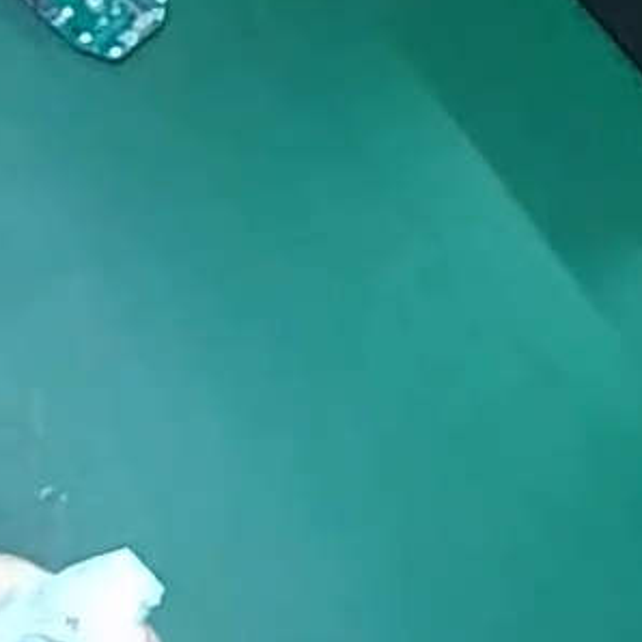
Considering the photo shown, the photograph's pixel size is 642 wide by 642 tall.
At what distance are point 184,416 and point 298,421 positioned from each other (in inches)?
2.12

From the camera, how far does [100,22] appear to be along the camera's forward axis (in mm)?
461

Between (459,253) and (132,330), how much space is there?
154 millimetres

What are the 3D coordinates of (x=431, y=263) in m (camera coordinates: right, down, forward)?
(0.048, -0.025, 0.534)

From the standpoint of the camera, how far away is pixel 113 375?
56.2 centimetres

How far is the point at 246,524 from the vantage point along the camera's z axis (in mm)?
575

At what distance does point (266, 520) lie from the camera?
57.4cm

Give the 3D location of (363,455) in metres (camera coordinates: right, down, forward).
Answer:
(0.019, 0.062, 0.567)

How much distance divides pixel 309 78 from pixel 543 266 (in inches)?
5.06

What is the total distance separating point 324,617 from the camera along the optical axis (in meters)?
0.573

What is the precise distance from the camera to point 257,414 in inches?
22.32

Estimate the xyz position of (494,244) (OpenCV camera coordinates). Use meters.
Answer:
(0.074, -0.033, 0.525)

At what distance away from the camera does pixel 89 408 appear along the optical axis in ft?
1.852

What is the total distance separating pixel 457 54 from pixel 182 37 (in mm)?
118

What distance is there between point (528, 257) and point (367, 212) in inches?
2.81

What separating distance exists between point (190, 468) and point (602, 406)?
0.621ft

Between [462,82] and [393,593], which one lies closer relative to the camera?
[462,82]

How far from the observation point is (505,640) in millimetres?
559

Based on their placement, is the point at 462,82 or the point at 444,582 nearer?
the point at 462,82

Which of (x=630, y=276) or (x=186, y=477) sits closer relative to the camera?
(x=630, y=276)

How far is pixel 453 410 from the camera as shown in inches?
21.91
